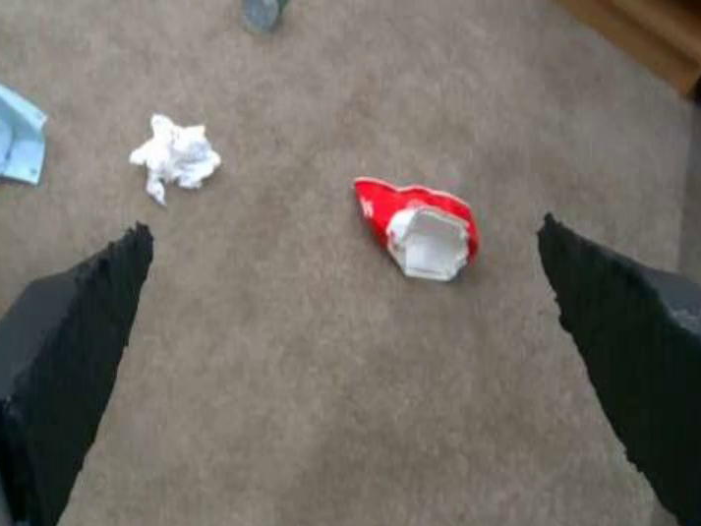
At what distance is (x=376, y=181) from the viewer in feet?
2.190

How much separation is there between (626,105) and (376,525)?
33.13 inches

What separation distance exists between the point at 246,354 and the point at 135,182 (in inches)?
8.27

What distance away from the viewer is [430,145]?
0.739 m

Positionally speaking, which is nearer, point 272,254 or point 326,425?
point 326,425

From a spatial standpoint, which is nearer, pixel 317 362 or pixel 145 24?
pixel 317 362

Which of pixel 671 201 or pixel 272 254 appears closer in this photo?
pixel 272 254

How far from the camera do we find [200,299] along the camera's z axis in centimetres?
50.4

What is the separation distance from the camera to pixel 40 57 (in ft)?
1.917

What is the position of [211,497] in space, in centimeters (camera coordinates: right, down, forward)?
(-12.3, 15.7, 42.0)

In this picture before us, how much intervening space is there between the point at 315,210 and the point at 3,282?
345 millimetres

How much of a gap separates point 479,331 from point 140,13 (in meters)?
0.584

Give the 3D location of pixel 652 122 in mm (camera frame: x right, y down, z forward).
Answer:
(582, -206, 971)

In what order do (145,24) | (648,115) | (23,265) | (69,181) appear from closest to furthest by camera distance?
1. (23,265)
2. (69,181)
3. (145,24)
4. (648,115)

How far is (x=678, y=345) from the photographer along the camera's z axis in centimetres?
8.8

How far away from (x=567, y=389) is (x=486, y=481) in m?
0.160

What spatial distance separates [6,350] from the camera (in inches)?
2.87

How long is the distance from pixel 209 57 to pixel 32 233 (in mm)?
315

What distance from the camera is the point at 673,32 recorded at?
102.4 cm

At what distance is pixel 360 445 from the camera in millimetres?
486

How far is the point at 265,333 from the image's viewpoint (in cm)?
51.0

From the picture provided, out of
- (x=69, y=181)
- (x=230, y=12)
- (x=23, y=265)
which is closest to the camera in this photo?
(x=23, y=265)

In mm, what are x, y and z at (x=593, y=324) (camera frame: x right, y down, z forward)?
(53, 10, 110)
